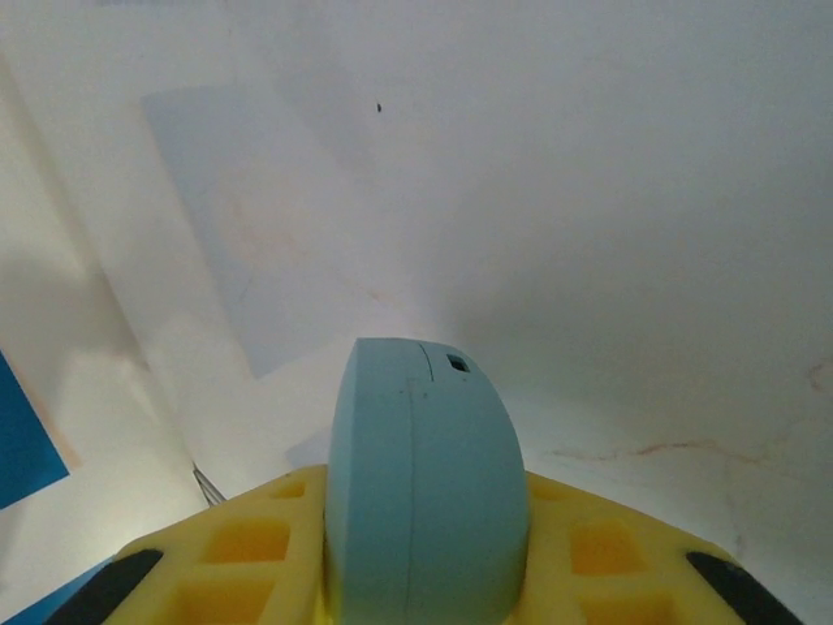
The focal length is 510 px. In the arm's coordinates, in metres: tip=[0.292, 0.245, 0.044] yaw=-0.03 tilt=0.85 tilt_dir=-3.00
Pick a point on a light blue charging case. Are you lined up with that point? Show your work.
Light blue charging case: pixel (422, 509)
Going straight down, the gripper lands at: (527, 415)
Gap right in the picture ≈ 0.013 m, after correcting for the viewing angle (in raw pixels, the point is left of the landing spot)
Gap up in the picture ≈ 0.022 m, after correcting for the viewing angle (in raw pixels, the point is below the landing spot)
Picture right, in the arm's axes = (cos(yaw), sin(yaw)) = (cos(-0.03), sin(-0.03)) = (1.000, -0.030)
Picture up, in the arm's axes = (-sin(yaw), cos(yaw)) = (0.030, 1.000)
Move = gap right * picture right + gap up * picture up = 0.013 * (1.000, -0.030) + 0.022 * (0.030, 1.000) = (0.014, 0.022) m
Target = tip + move = (0.292, 0.245) + (0.014, 0.022) = (0.306, 0.267) m
Length of the move = sqrt(0.014^2 + 0.022^2) = 0.026 m
Lined up (within 0.02 m)? 0.026 >= 0.02, so no
